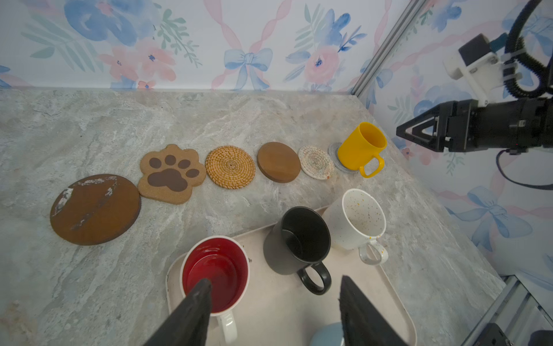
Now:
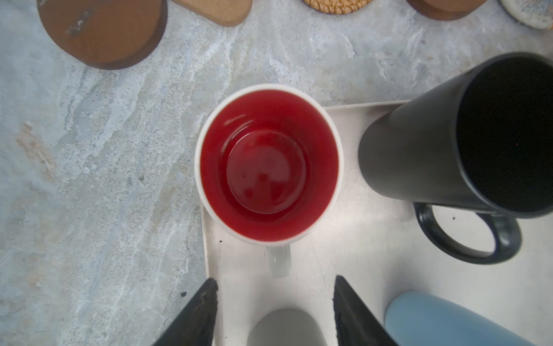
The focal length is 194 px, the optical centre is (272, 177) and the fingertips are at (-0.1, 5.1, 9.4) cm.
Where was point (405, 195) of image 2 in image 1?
[292, 269]
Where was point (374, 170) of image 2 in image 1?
[273, 261]
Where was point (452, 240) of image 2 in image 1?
[316, 285]
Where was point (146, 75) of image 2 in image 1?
[125, 242]
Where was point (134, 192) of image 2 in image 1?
[112, 330]
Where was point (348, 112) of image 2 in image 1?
[254, 233]
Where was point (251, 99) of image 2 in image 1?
[203, 244]
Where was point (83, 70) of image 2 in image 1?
[76, 249]
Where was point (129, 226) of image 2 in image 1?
out of view
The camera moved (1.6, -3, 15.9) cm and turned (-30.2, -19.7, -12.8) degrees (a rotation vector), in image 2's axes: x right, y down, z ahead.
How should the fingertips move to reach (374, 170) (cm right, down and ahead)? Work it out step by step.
Same point in image 1: (273, 261)
Lens distortion: small
Without the rotation = (273, 261) rotated by (30.2, 19.7, 12.8) degrees = (334, 161)
Disparity in x = 334 - 374 = -40 px
Pixels from centre = 334 - 272 = 62 px
Depth = (focal length × move right - pixels from centre × move ahead) / disparity = (194 × 1.6 - 62 × 15.9) / (-40) = (310.4 - 985.8) / (-40) = -675.4 / (-40) = 16.9 cm
Right of the camera = (x - centre x) × depth / focal length = (374 - 272) × 16.9 / 194 = 8.9 cm
Down from the camera = (y - centre y) × depth / focal length = (170 - 177) × 16.9 / 194 = -0.6 cm
Offset = (right, down, depth) - fingertips = (8.9, -0.6, 16.9) - (-0.1, 5.1, 9.4) = (9.0, -5.7, 7.5) cm
Between the fingers? no
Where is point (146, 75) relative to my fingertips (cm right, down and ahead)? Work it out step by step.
Same point in image 1: (125, 242)
Lens distortion: small
Without the rotation = (125, 242) rotated by (30.2, 19.7, 12.8) degrees = (213, 113)
Disparity in x = 213 - 146 = 67 px
Pixels from centre = 213 - 272 = -59 px
Depth = (focal length × move right - pixels from centre × move ahead) / disparity = (194 × 1.6 - (-59) × 15.9) / 67 = (310.4 - (-938.1)) / 67 = 1248.5 / 67 = 18.6 cm
Right of the camera ≈ -12.0 cm
Down from the camera ≈ -9.2 cm
Offset = (right, down, depth) - fingertips = (-12.0, -9.2, 18.6) - (-0.1, 5.1, 9.4) = (-11.9, -14.3, 9.2) cm
Between the fingers? no
